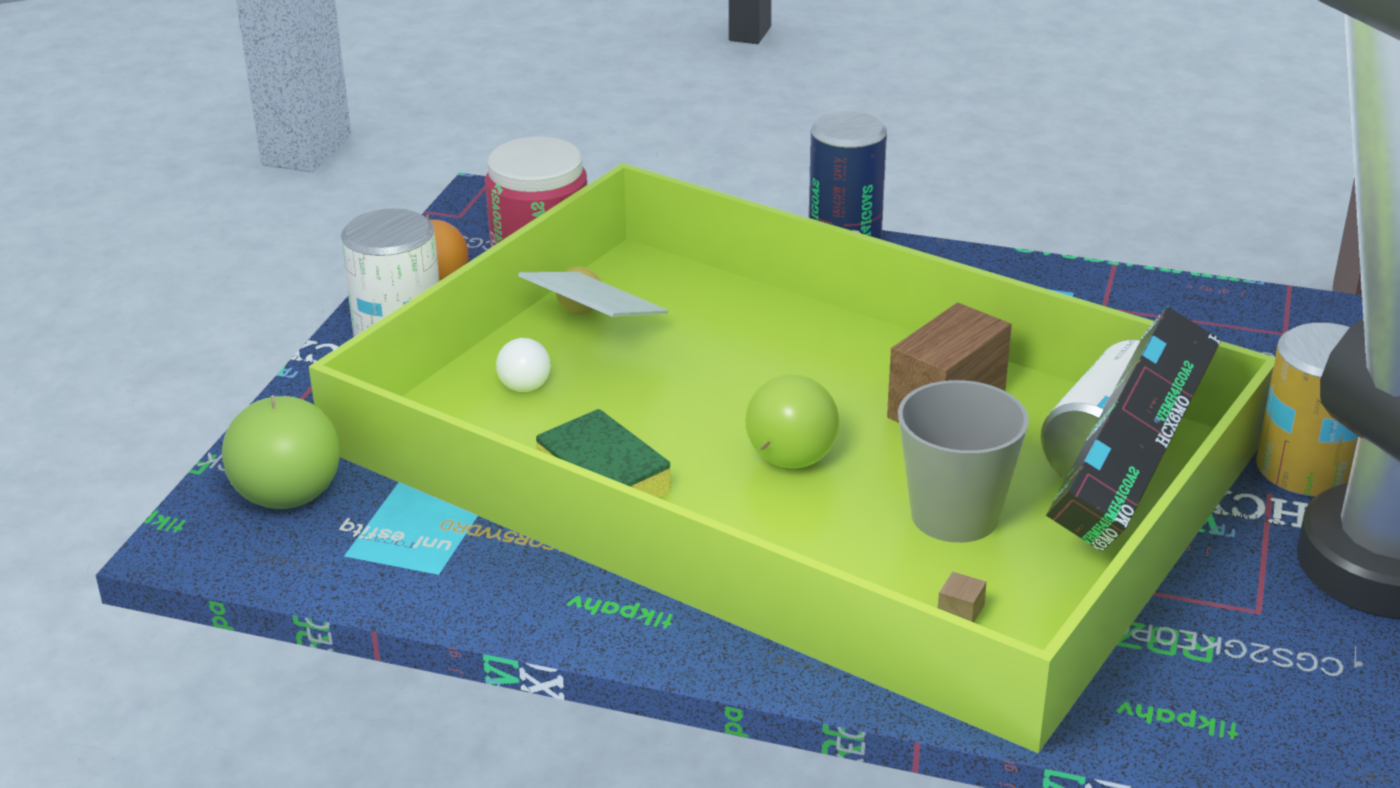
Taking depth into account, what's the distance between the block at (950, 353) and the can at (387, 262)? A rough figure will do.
Around 0.4 meters
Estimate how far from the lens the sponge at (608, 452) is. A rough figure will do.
Around 1.4 meters
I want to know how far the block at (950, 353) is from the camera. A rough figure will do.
Around 1.4 meters
